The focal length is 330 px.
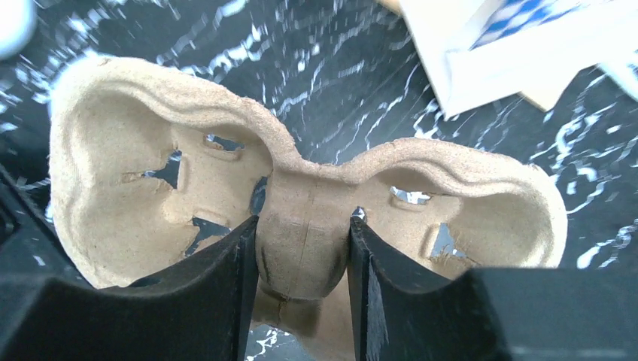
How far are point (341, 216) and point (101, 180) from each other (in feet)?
0.330

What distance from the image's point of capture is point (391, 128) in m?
0.309

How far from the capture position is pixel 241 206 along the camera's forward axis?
165 millimetres

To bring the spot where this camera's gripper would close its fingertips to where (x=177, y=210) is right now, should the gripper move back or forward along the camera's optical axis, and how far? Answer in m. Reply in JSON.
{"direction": "forward", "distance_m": 0.020}

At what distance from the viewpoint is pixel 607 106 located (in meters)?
0.301

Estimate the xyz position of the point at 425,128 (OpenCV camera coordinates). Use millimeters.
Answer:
(100, -53, 308)

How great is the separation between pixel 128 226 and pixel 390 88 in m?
0.251

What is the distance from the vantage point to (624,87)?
0.300 meters

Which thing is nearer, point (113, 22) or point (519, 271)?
point (519, 271)

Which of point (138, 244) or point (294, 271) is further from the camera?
point (138, 244)

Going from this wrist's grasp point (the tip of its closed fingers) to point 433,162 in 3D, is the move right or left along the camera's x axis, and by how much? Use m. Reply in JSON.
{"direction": "right", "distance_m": 0.049}

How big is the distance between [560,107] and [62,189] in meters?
0.380

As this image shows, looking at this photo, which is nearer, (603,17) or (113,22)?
(603,17)

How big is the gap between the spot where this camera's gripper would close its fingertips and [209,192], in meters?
0.053

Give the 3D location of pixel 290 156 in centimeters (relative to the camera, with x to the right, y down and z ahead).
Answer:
(-1.0, -1.0, 11.2)

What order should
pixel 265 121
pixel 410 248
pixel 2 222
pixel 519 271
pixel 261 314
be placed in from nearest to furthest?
1. pixel 519 271
2. pixel 265 121
3. pixel 261 314
4. pixel 410 248
5. pixel 2 222

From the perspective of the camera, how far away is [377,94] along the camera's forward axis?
312 mm

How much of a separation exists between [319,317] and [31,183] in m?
0.348

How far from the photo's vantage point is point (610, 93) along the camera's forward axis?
30.2 centimetres

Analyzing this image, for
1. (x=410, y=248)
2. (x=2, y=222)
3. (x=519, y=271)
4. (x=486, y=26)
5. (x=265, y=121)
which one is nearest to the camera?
(x=519, y=271)

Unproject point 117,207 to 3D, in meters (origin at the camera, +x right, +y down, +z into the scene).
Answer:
(-0.091, 0.011, 0.146)

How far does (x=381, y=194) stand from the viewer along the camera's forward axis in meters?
0.150

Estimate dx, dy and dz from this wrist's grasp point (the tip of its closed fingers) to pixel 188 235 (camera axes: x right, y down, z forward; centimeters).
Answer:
(-6.0, 0.9, 1.9)

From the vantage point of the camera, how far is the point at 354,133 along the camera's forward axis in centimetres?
31.0

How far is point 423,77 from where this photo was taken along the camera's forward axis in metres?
0.312

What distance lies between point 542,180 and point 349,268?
3.18 inches

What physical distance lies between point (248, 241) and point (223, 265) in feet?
0.087
